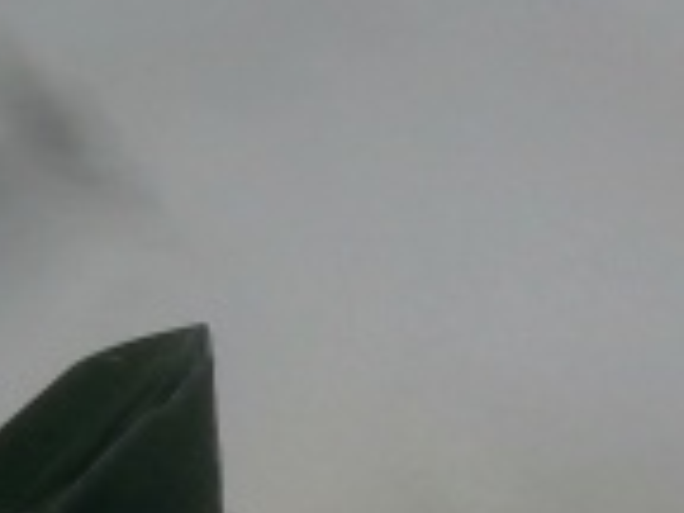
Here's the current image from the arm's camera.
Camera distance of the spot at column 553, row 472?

~9.4 in

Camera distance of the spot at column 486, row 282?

~11.6 in

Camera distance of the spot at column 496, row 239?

~12.2 in

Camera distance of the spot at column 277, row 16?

~17.3 in

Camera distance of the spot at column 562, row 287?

~11.4 in

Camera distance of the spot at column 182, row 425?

~3.4 in

